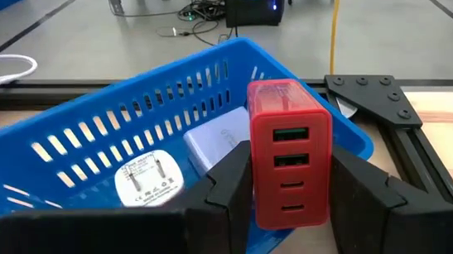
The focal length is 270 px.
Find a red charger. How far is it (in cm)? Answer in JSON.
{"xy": [290, 117], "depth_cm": 8.5}
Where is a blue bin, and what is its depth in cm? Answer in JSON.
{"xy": [192, 89], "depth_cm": 19.1}
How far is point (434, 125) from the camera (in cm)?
21.0
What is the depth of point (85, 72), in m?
1.710
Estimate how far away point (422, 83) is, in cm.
163.3
